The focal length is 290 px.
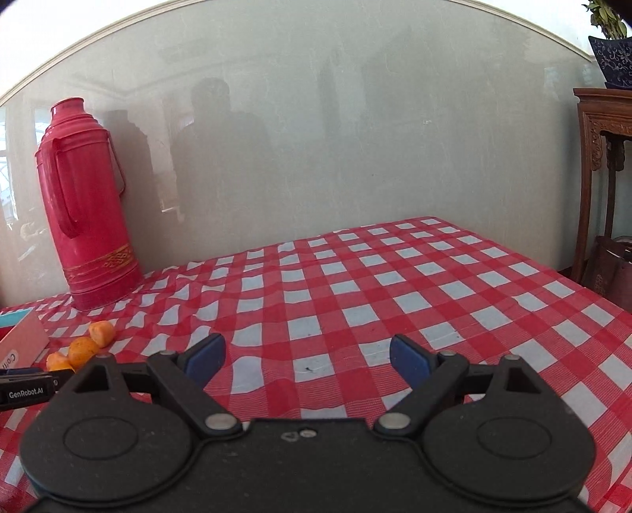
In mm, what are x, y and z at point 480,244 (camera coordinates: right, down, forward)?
(255, -34, 382)

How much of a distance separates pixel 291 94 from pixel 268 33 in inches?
5.54

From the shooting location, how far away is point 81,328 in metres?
0.329

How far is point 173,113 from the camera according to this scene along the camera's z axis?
1.469ft

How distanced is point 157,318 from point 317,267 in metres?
0.223

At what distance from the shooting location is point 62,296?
18.16 inches

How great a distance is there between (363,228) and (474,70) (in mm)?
472

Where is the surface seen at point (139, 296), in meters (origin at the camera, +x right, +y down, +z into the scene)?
(-0.259, 0.044, 0.400)

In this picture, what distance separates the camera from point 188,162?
484mm

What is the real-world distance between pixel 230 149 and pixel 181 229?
0.175m

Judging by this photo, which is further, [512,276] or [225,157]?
[225,157]

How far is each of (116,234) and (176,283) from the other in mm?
138

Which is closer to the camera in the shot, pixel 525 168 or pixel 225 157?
pixel 225 157

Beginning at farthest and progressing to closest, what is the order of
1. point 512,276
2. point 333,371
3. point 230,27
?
point 230,27 > point 512,276 > point 333,371

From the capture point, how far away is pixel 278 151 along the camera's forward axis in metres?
0.503

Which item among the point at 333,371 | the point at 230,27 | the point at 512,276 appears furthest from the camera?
the point at 230,27

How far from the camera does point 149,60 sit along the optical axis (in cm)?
39.8

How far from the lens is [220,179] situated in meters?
0.504

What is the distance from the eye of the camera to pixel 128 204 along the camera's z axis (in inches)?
19.19

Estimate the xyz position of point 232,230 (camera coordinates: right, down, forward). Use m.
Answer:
(-0.142, -0.070, 0.538)

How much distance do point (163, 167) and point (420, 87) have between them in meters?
0.528

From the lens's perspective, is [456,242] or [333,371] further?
[456,242]

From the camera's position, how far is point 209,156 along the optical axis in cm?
48.7
